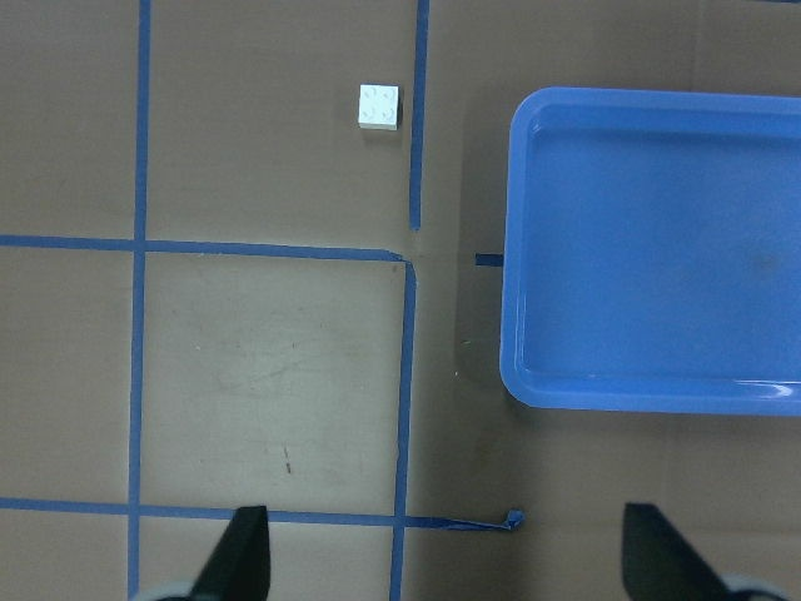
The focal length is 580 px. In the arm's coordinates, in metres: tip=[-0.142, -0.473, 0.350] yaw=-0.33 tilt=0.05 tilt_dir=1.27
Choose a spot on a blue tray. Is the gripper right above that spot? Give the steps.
Blue tray: pixel (652, 262)
Going straight down, the gripper lands at: (418, 345)
Error right in the picture ≈ 0.208 m
Error up in the picture ≈ 0.071 m
Picture right, in the arm's axes = (cos(yaw), sin(yaw)) = (cos(-0.33), sin(-0.33)) = (0.946, -0.324)
Picture up, in the arm's axes = (-sin(yaw), cos(yaw)) = (0.324, 0.946)
Move = error right × picture right + error up × picture up = 0.208 × (0.946, -0.324) + 0.071 × (0.324, 0.946) = (0.220, 0.000) m
Goal = tip + move = (-0.142, -0.473) + (0.220, 0.000) = (0.078, -0.473) m
Length of the move = √(0.220² + 0.000²) = 0.220 m
Lined up (within 0.02 m)? 0.220 ≥ 0.02, so no
